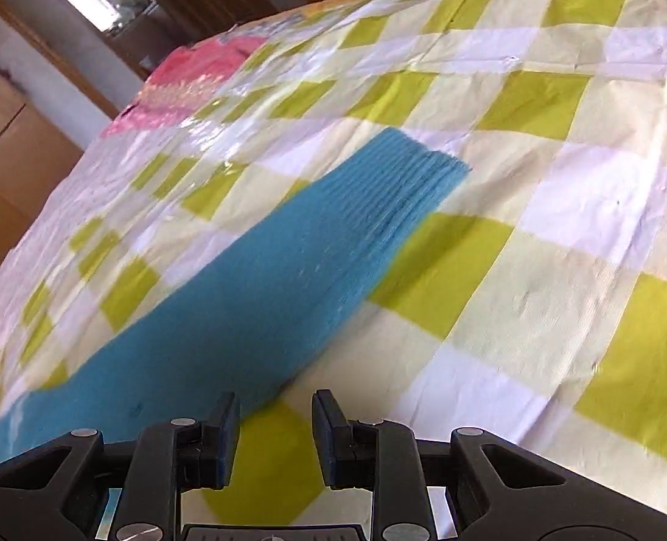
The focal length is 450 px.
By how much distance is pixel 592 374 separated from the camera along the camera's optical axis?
0.404ft

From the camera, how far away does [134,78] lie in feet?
11.233

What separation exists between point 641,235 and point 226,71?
0.651m

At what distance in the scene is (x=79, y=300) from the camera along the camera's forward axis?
0.377 metres

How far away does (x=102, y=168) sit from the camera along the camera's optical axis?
728mm

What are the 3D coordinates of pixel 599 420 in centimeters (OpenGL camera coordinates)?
(8.1, -4.2, -11.3)

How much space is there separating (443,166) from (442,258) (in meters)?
0.056

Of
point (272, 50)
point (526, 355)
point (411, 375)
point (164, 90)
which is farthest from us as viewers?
point (164, 90)

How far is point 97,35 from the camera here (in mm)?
3129

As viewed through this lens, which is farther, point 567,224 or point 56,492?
point 567,224

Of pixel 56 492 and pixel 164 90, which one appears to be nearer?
pixel 56 492

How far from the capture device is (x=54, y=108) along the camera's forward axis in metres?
1.948

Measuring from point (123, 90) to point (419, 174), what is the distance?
3881 millimetres

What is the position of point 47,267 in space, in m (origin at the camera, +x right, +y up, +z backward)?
(-0.381, 0.008, -0.523)

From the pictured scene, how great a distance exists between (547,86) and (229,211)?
22.7 centimetres

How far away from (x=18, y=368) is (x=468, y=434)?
0.447 m

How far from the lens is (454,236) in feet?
0.619

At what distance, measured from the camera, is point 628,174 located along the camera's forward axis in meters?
0.155

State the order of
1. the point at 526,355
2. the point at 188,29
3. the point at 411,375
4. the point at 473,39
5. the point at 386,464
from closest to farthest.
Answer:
the point at 386,464, the point at 526,355, the point at 411,375, the point at 473,39, the point at 188,29

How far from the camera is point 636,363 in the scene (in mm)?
116

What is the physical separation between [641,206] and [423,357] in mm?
105

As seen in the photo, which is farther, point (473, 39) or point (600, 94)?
point (473, 39)

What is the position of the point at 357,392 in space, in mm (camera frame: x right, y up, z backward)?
(10, -46, -168)
